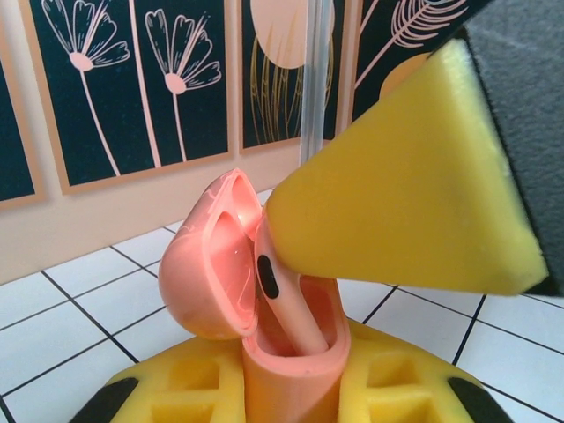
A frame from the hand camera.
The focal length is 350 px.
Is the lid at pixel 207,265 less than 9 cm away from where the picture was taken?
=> yes
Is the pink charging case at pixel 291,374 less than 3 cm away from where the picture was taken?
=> no
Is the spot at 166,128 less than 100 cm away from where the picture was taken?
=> yes
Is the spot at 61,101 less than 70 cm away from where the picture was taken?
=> yes
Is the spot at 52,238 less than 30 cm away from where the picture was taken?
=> no
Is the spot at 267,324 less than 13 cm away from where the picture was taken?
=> yes
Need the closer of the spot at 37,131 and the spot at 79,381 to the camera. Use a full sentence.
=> In this photo, of the spot at 37,131 and the spot at 79,381, the one closer to the camera is the spot at 79,381.
